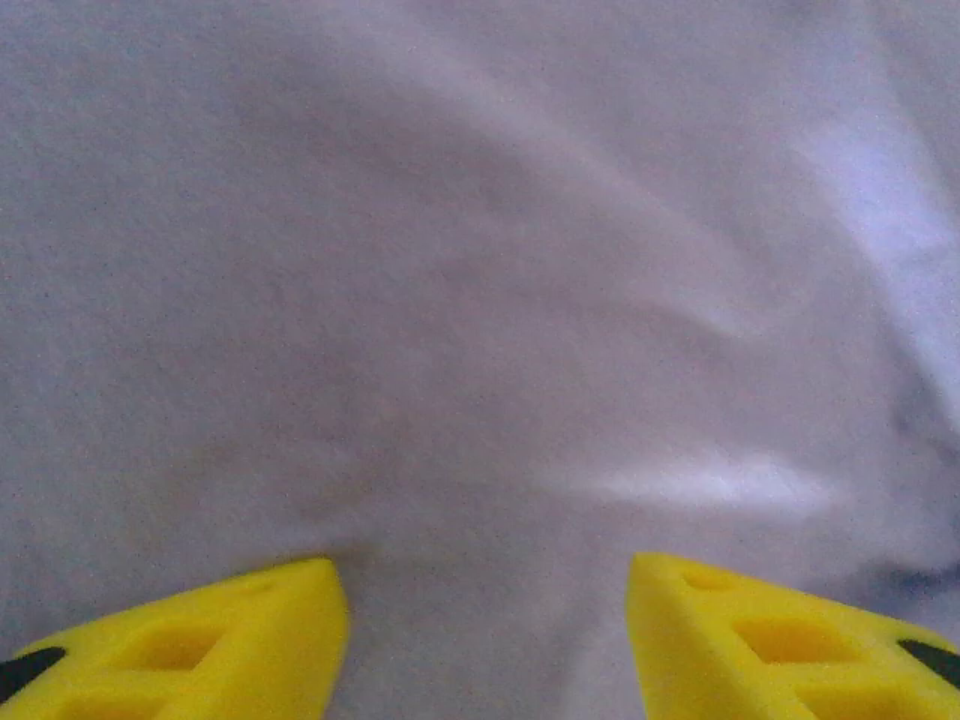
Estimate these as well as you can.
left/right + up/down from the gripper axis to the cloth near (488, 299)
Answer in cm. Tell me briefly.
Shift 0.2 centimetres to the right and 3.9 centimetres up.
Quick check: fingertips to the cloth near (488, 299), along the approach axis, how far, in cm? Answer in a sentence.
Projected onto the approach axis, the distance from the fingertips to the cloth near (488, 299) comes to 2.4 centimetres.
